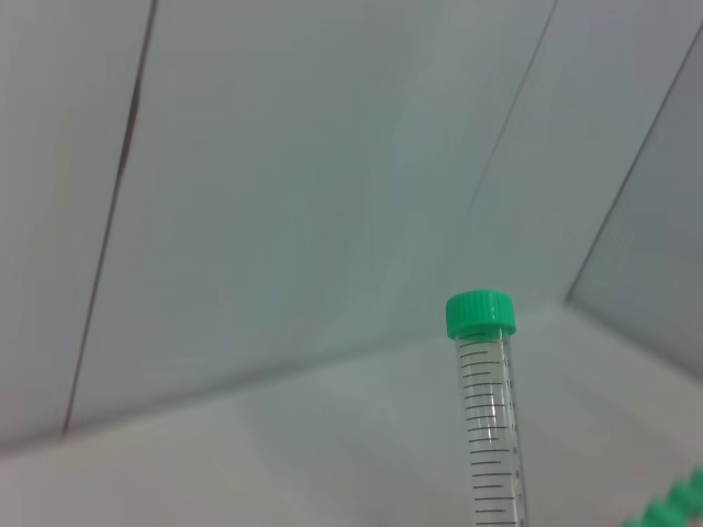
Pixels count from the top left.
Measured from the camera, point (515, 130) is 26.5 in away.
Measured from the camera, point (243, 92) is 16.5 in away.
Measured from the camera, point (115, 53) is 13.8 in away.
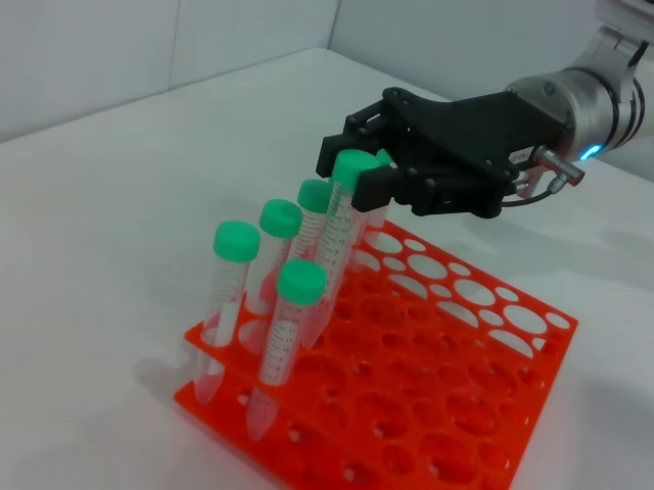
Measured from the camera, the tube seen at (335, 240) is 12.7 in away.
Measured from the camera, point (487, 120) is 13.8 in away.
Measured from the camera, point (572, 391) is 17.6 in away.
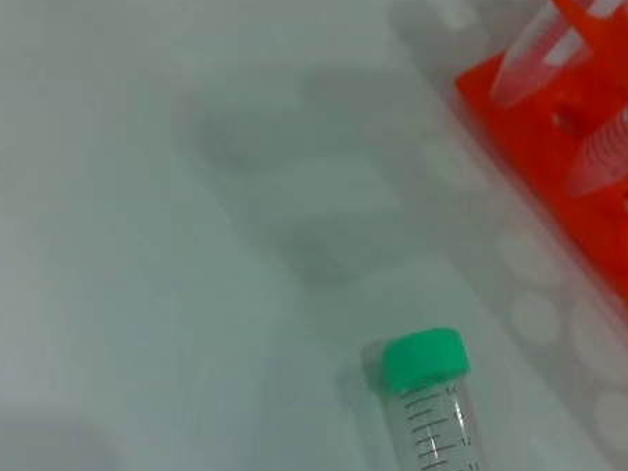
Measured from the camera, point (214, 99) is 9.3 in away.
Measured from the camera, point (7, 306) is 7.5 in away.
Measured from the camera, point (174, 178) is 8.7 in away.
